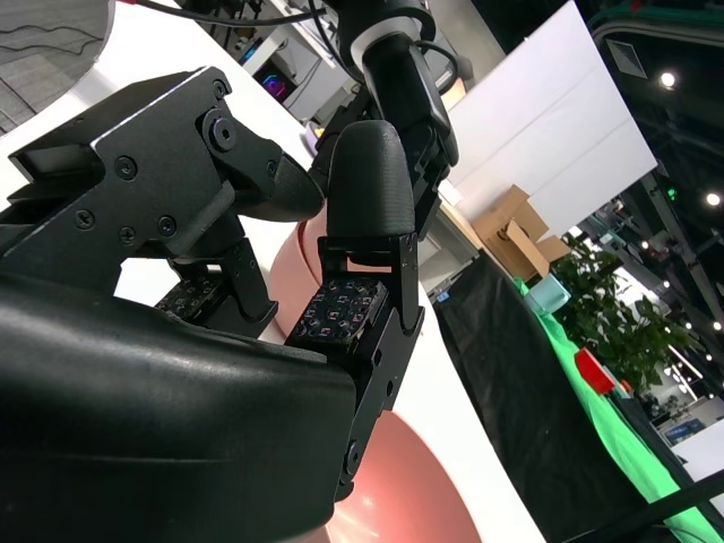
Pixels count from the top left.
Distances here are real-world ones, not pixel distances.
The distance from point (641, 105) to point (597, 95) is 7.7 feet.
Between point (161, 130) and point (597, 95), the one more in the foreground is point (161, 130).
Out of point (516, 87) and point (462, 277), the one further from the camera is point (516, 87).
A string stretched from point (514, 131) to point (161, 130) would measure 7.6 feet.
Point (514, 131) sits 7.1 feet from the camera.
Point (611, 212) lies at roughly 13.8 feet from the camera.
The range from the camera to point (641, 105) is 12.8 feet.
